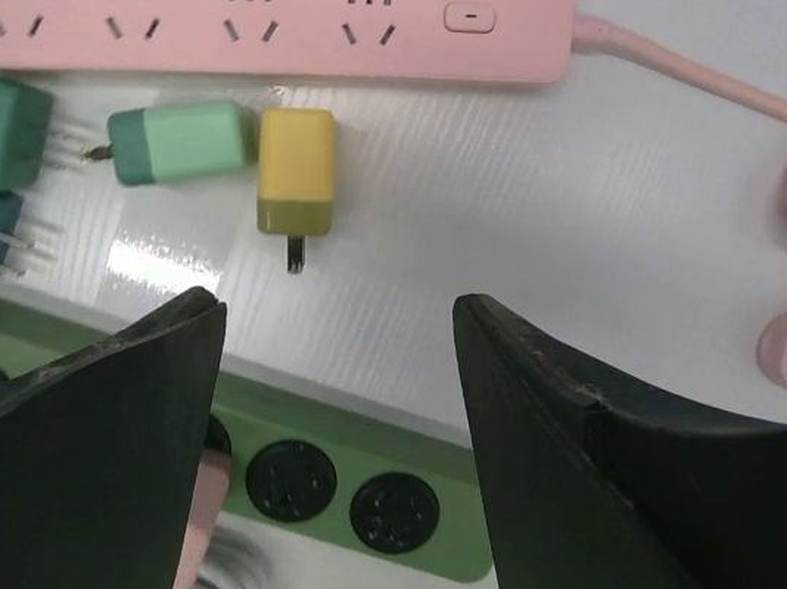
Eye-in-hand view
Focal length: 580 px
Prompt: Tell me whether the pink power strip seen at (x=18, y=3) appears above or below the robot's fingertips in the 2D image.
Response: above

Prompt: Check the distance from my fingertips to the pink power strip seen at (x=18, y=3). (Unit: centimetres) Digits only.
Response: 16.0

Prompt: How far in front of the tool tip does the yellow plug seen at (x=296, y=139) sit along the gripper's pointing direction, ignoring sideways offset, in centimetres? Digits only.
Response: 7.0

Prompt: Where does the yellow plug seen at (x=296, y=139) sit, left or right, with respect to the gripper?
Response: left

